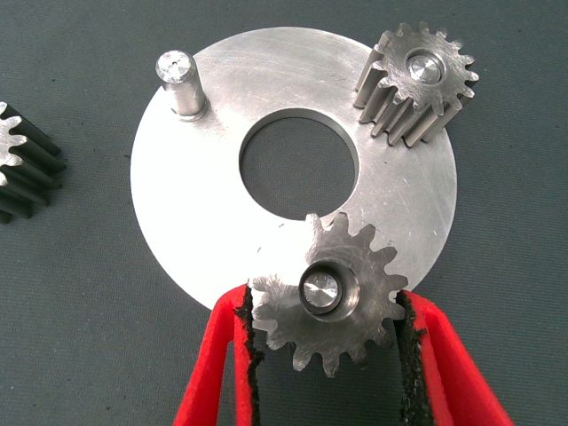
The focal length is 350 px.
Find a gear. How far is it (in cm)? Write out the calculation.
Location: (417, 80)
Opposite edges: (374, 47), (448, 121)
Span in the image = sqrt((448 - 374)^2 + (121 - 47)^2) = 105 px
Real span: about 3.9 cm
Distance from the camera = focal length * real span / span in the image = 350 * 3.9 / 105 = 13.0 cm
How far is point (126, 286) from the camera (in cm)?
13.1
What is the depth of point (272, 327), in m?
0.086
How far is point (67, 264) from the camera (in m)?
0.131
